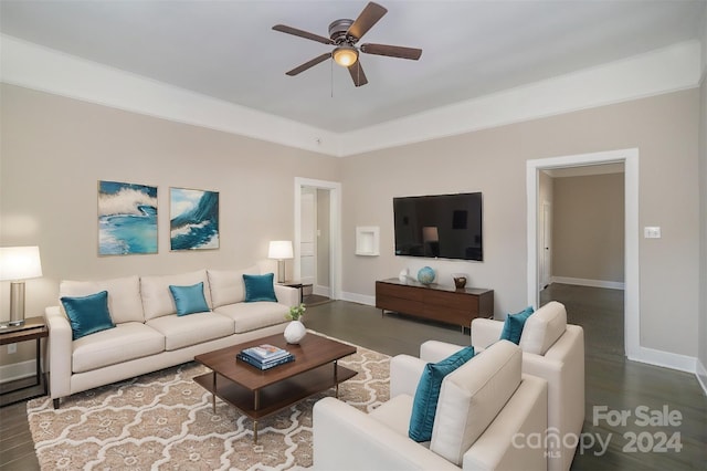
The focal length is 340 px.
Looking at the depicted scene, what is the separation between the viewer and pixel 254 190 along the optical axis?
531 centimetres

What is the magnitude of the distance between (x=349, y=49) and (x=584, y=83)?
10.1 feet

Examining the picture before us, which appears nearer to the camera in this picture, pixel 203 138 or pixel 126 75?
pixel 126 75

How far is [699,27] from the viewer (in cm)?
312

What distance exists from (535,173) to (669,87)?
4.80 ft

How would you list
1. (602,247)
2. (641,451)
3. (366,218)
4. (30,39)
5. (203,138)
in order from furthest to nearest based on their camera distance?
1. (602,247)
2. (366,218)
3. (203,138)
4. (30,39)
5. (641,451)

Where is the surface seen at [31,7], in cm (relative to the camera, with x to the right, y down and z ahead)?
(-267, -189, 285)

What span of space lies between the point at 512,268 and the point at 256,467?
3.87 meters

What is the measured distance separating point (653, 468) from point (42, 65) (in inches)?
236

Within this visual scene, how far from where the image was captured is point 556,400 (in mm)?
1767

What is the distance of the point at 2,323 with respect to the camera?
9.93ft

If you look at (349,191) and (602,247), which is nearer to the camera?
(349,191)

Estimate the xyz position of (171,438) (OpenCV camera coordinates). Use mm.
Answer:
(-1239, 1382, 2344)

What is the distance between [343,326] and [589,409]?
2998 mm

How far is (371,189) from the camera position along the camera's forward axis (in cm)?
623

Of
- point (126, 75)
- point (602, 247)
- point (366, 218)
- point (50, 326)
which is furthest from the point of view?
point (602, 247)

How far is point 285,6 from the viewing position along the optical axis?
2799mm

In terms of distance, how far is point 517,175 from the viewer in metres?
4.58

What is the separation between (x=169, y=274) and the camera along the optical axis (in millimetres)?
4398

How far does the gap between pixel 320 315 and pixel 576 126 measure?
14.2 ft

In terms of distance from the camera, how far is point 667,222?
3564 millimetres

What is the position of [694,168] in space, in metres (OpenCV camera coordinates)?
(3.41, -0.67, 3.44)

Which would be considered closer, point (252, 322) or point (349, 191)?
point (252, 322)
